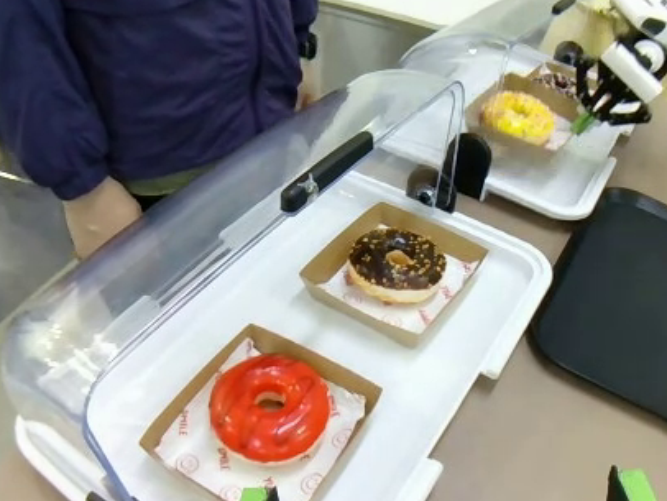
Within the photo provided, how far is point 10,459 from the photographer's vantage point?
428 mm

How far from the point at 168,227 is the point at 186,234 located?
1.6 centimetres

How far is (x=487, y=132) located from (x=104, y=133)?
477 mm

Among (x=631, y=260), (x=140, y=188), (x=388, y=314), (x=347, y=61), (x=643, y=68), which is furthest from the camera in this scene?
(x=347, y=61)

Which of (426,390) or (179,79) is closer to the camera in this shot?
(426,390)

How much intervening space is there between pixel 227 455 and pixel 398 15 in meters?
1.04

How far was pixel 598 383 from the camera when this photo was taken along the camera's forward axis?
1.595ft

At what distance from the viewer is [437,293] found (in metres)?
0.55

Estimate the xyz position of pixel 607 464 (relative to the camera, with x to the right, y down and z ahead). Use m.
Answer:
(0.224, 0.174, 0.431)

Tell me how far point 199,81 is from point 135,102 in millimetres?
77

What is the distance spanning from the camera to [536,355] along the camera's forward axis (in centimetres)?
51.7

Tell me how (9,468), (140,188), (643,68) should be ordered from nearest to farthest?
(9,468)
(643,68)
(140,188)

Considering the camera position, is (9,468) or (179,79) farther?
(179,79)

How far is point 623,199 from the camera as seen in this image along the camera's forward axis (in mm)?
710

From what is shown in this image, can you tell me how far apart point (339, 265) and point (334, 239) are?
26 millimetres

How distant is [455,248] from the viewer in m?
0.60

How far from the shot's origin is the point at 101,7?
1.832ft

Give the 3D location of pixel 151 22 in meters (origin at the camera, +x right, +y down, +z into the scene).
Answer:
(-0.196, -0.244, 0.587)

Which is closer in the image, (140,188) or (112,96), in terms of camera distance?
(112,96)

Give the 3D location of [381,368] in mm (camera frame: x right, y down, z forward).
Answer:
(40, 100, 497)

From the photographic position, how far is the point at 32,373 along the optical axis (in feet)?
1.01

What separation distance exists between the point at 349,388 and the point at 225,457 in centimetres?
11.3

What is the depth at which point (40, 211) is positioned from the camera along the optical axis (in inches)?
86.41
